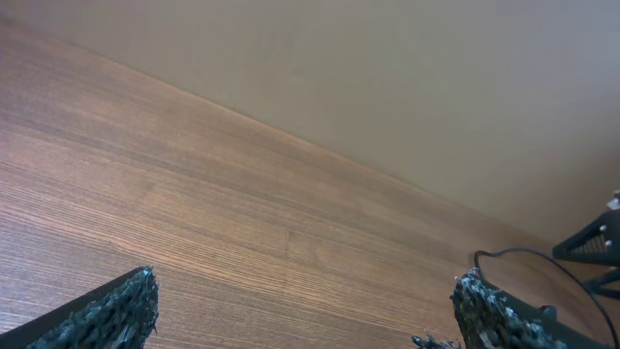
The z-distance from the camera to the spot at pixel 424,219 is 580 millimetres.
Looking at the spot at pixel 94,104 and the spot at pixel 502,193, what sits nearer the lens is the spot at pixel 94,104.
In the real scene, the spot at pixel 560,329 and the spot at pixel 281,69 are separated by 554 millimetres, point to point.
The distance from the camera to the spot at pixel 116,214 comes out to 293 millimetres.
From the viewpoint of this photo, the spot at pixel 560,329 is 62 millimetres away.
